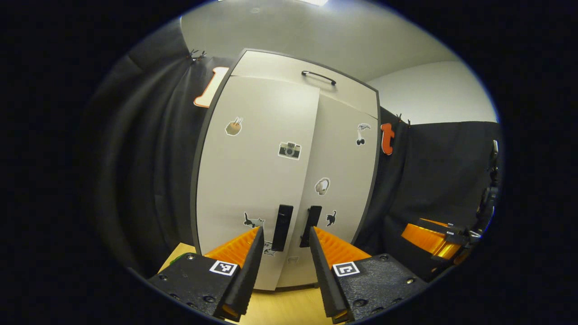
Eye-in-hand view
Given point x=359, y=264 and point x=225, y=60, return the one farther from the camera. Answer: Farther: point x=225, y=60
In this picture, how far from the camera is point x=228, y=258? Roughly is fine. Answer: 3 in.
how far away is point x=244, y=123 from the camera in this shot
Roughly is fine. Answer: 5 in or so.
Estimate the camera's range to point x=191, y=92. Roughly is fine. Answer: The depth is 7 in.
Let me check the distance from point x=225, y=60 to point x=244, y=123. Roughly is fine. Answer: 10 in
